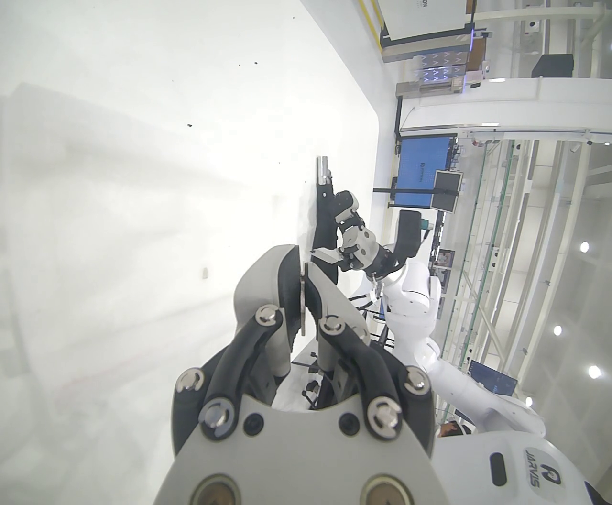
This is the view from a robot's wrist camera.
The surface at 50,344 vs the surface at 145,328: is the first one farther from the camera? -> no
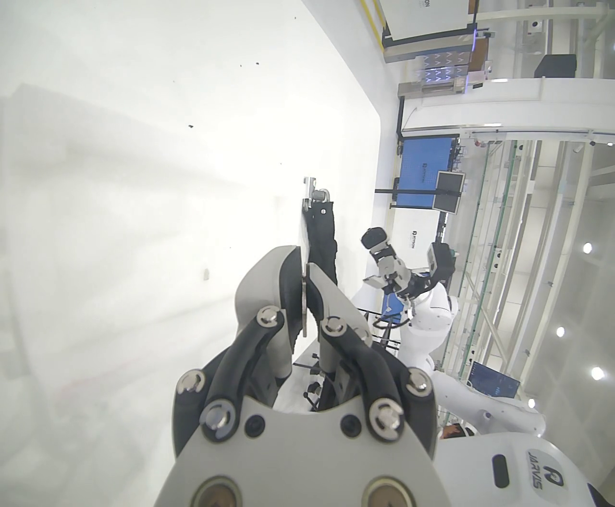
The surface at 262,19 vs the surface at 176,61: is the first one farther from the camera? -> yes
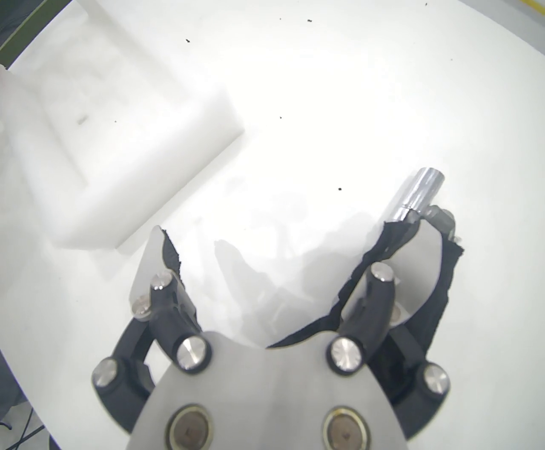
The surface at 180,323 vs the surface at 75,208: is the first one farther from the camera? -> no
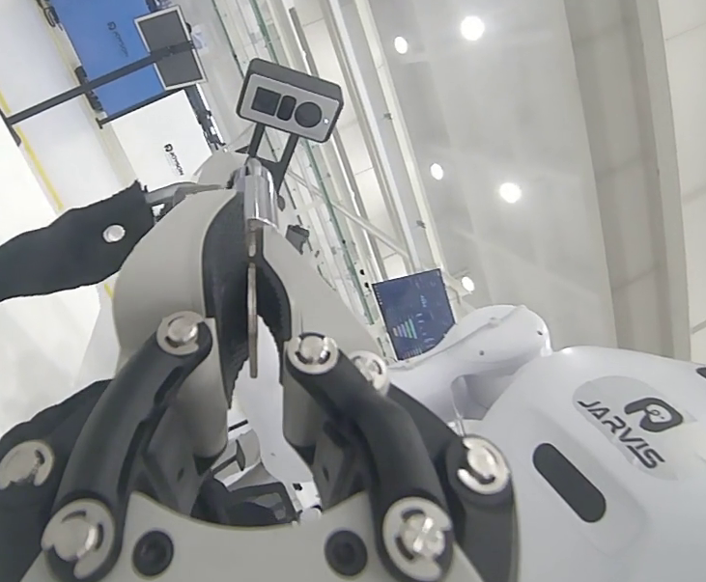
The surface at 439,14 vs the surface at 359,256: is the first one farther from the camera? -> no
